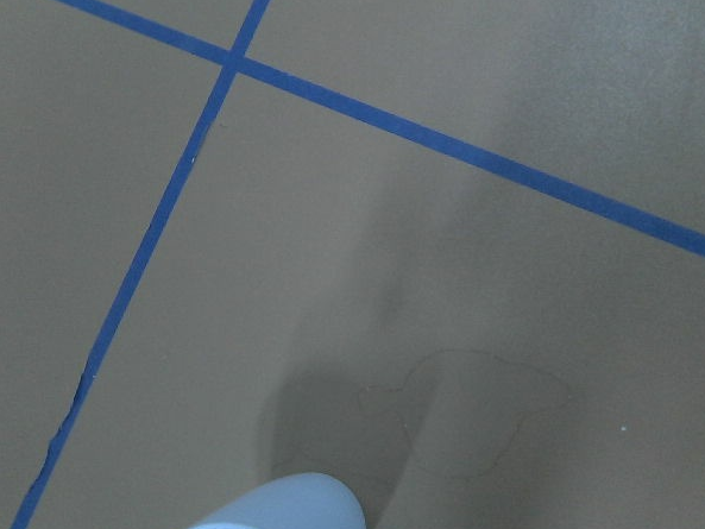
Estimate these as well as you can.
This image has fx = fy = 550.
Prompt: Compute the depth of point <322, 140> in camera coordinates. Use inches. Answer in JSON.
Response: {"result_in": 12.4}

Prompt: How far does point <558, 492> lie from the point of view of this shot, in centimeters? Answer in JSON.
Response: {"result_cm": 27.6}

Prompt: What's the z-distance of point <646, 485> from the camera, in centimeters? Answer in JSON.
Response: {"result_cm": 26.7}

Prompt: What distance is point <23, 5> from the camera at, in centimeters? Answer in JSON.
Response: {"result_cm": 36.5}

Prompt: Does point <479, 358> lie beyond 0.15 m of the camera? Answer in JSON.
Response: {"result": true}

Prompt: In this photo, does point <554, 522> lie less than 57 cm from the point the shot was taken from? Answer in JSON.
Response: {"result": true}

